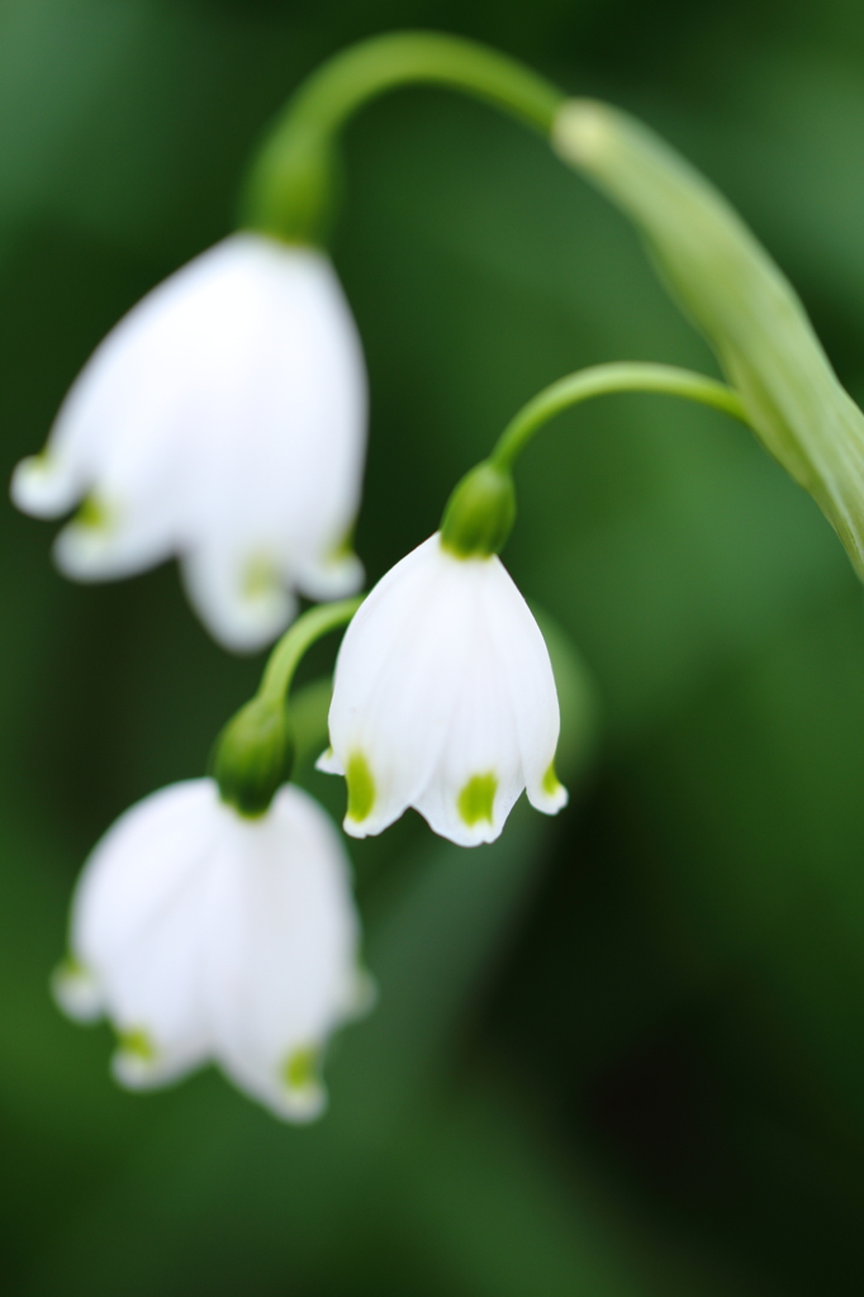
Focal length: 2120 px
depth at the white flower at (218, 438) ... 3.8 in
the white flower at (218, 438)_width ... 0.7 in
